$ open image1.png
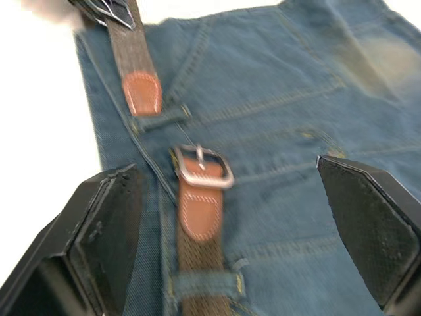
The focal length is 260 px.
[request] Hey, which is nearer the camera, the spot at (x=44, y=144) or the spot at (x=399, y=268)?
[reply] the spot at (x=399, y=268)
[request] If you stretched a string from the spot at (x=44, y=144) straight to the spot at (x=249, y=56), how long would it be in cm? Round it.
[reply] 22cm
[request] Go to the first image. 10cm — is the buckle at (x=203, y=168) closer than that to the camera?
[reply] no
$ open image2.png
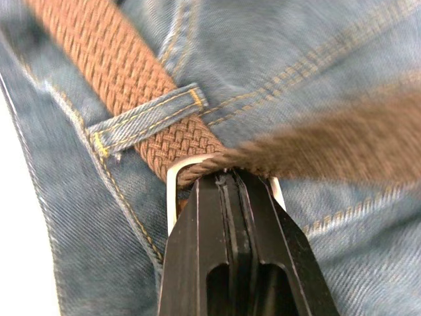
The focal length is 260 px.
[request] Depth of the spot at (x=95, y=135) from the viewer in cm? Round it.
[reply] 11cm
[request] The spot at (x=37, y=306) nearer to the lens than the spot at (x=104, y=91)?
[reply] yes
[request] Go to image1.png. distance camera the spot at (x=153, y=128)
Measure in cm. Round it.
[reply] 21cm
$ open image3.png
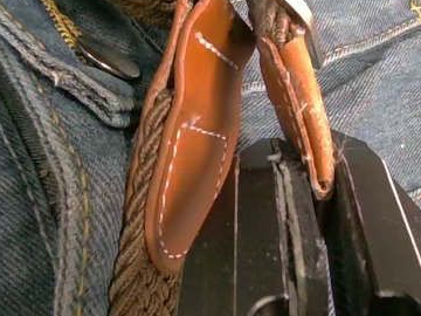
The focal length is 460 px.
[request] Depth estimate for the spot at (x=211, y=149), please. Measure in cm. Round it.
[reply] 9cm
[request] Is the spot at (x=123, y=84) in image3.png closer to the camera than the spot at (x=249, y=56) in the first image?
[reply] yes
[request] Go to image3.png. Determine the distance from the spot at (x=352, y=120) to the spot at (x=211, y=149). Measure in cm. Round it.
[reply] 7cm
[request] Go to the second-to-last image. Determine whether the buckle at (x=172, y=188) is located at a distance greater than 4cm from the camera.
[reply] yes
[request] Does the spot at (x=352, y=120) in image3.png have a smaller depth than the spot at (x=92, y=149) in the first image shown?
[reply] yes
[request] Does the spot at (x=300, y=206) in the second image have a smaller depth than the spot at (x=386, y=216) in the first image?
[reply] no
